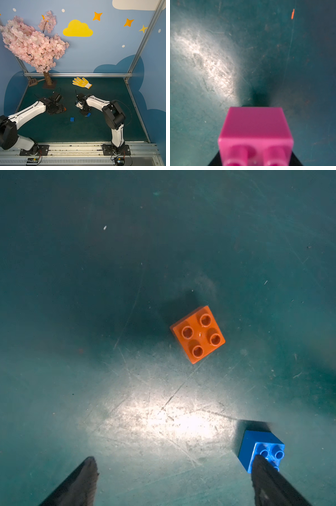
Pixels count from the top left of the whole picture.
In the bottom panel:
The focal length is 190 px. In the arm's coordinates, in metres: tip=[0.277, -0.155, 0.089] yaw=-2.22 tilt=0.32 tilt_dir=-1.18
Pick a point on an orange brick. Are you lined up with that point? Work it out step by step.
Orange brick: pixel (198, 334)
Where the gripper would land: (160, 390)
Error right in the picture ≈ 0.027 m
Error up in the picture ≈ 0.048 m
Picture right, in the arm's axes = (cos(yaw), sin(yaw)) = (cos(-2.22), sin(-2.22)) = (-0.605, -0.797)
Picture up, in the arm's axes = (-sin(yaw), cos(yaw)) = (0.797, -0.605)
Move = error right * picture right + error up * picture up = 0.027 * (-0.605, -0.797) + 0.048 * (0.797, -0.605) = (0.022, -0.051) m
Target = tip + move = (0.277, -0.155) + (0.022, -0.051) = (0.299, -0.206) m
Length of the move = sqrt(0.022^2 + (-0.051)^2) = 0.056 m
Lined up (within 0.02 m)? 0.056 >= 0.02, so no
